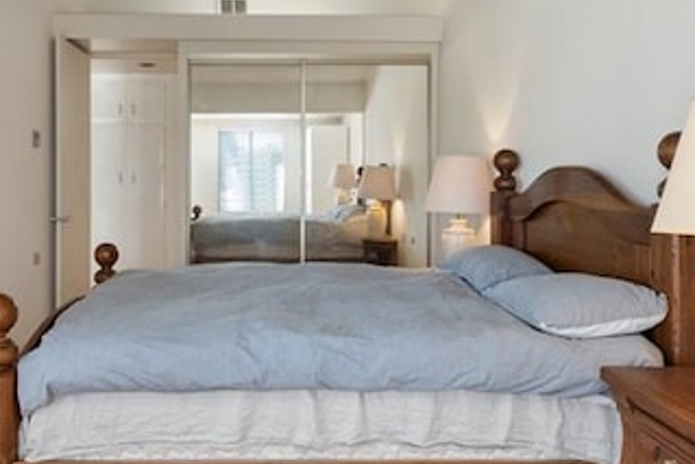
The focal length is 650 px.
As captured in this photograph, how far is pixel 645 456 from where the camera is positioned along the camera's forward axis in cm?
198

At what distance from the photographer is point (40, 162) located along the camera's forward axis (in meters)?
4.04

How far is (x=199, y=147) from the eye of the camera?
14.6ft

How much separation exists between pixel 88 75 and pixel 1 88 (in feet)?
4.07

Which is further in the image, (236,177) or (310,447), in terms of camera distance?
(236,177)

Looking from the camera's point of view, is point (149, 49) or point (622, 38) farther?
point (149, 49)

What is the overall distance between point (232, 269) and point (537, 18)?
193 centimetres

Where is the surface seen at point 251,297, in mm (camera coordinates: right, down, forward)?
(-388, 254, 2555)

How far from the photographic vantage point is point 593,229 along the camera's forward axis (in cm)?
277

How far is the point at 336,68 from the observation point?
4.58 meters

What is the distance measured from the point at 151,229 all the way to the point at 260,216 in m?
1.39

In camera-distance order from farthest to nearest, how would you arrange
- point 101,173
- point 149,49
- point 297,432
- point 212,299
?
point 101,173
point 149,49
point 212,299
point 297,432

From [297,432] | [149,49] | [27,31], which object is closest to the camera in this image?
[297,432]

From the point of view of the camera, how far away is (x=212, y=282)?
2.89m

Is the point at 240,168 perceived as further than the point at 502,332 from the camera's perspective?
Yes

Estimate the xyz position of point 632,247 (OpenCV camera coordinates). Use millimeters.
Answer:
(983, 42, 2531)

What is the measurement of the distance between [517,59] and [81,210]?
317cm

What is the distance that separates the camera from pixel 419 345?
2158 mm

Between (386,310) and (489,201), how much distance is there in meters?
1.44

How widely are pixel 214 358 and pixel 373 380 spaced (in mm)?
499

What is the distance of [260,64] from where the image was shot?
14.7 feet

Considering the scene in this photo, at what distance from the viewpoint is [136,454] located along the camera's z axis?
6.64 ft

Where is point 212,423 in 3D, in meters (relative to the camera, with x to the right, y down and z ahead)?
(-0.43, 0.60, 2.04)
